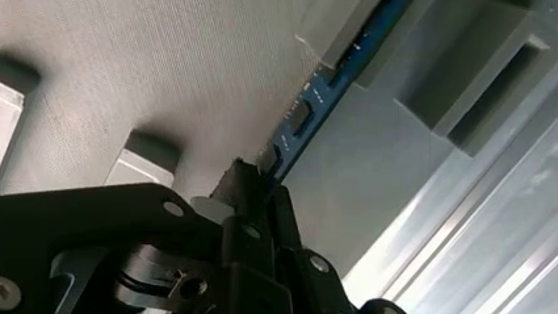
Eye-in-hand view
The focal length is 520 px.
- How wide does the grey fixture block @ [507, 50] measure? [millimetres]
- 23 mm
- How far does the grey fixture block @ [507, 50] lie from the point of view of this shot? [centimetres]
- 12.6 cm
